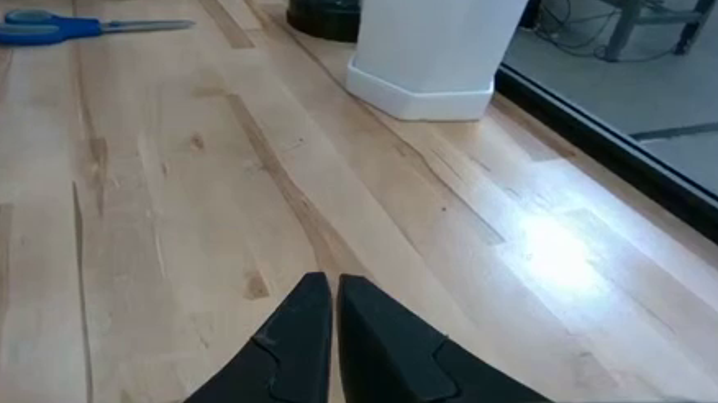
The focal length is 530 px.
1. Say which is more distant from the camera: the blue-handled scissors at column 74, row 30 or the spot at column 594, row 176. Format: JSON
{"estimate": "blue-handled scissors at column 74, row 30"}
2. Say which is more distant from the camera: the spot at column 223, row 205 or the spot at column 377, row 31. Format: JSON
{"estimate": "spot at column 377, row 31"}
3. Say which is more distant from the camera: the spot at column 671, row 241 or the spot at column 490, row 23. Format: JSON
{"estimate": "spot at column 490, row 23"}
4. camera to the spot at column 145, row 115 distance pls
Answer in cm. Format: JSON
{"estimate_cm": 38.0}
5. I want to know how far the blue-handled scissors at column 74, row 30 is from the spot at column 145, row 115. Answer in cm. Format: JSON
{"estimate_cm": 18.1}
